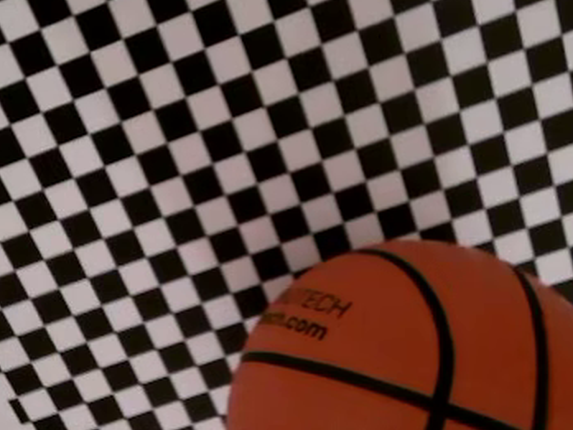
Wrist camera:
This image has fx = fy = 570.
(1) Depth of the point at (493, 107) from the viewer?
Solution: roughly 108 mm
(2) Checking: how far is the point at (114, 279) from my camera right now?
Solution: roughly 116 mm
(3) How far does the camera sit from the point at (516, 366)?
Solution: roughly 74 mm
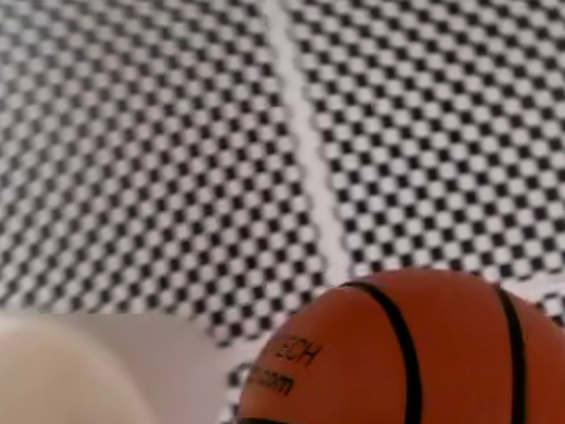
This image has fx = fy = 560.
(4) Depth of the point at (52, 259) from the viewer?
Solution: roughly 268 mm
(5) Checking: how far is the point at (431, 101) from my camera right now?
Solution: roughly 230 mm
(6) How far does the camera sit from the point at (96, 97)?
Solution: roughly 260 mm
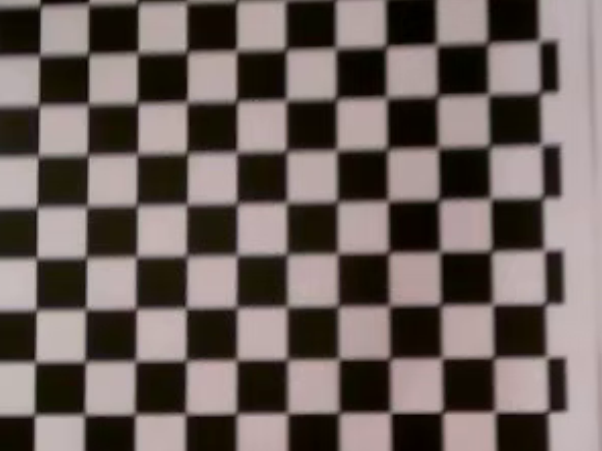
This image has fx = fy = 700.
(7) Depth of the point at (277, 232) from the viewer?
Solution: roughly 95 mm
(8) Checking: how far is the point at (334, 114) from my camera right now?
Solution: roughly 93 mm
(9) How far does the camera sit from the point at (596, 72)?
Solution: roughly 86 mm
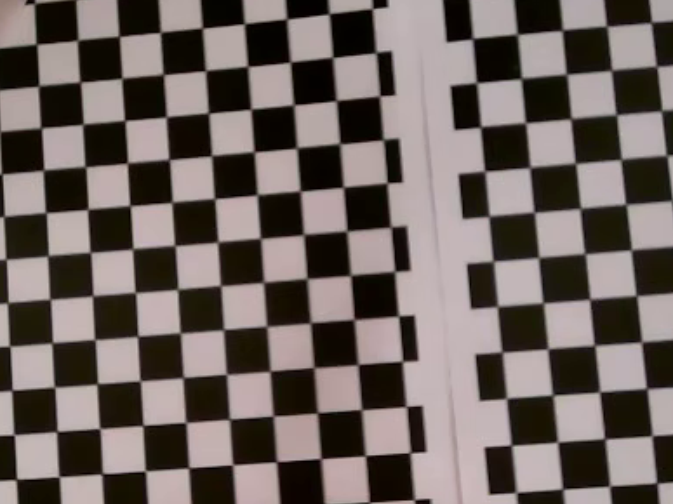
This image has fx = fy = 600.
(10) Depth of the point at (279, 353) from the viewer?
Solution: roughly 93 mm
(11) Checking: how far is the point at (371, 30) from my camera right now?
Solution: roughly 94 mm
(12) How far does the camera sit from the point at (639, 362)?
Solution: roughly 90 mm
